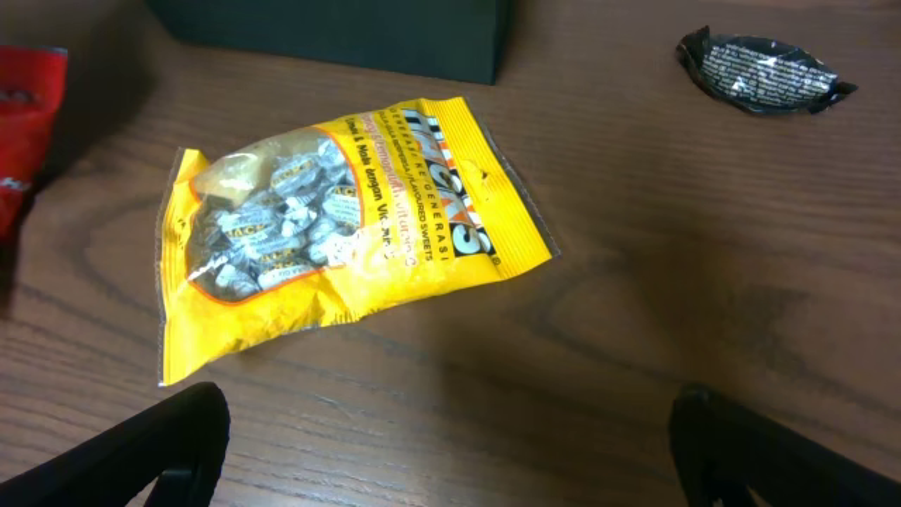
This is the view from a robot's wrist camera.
Question: Gust hitting the red packet at x=33, y=68 on its centre-facing side: would it move right or left in the photo?
Answer: left

Question: If the image were cropped to keep only x >= width / 2, would the red packet at x=33, y=68 be cut out?
Answer: yes

